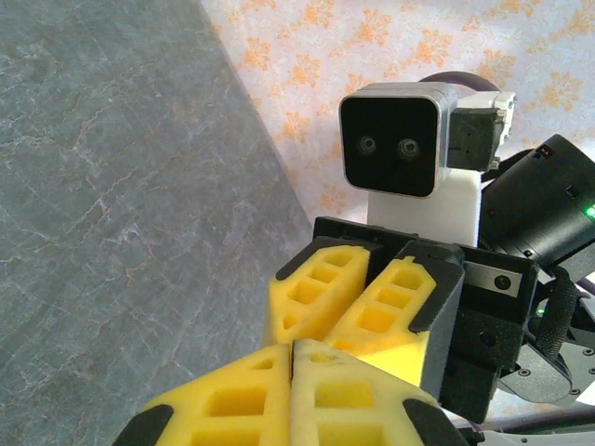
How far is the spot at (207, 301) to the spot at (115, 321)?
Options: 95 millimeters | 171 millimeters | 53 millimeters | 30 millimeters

95 millimeters

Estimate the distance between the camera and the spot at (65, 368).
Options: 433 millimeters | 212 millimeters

212 millimeters

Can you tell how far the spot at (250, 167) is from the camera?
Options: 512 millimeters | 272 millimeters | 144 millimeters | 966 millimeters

512 millimeters

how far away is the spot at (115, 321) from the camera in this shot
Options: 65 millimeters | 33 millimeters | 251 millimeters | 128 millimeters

251 millimeters

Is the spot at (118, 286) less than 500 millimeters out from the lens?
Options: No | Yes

Yes

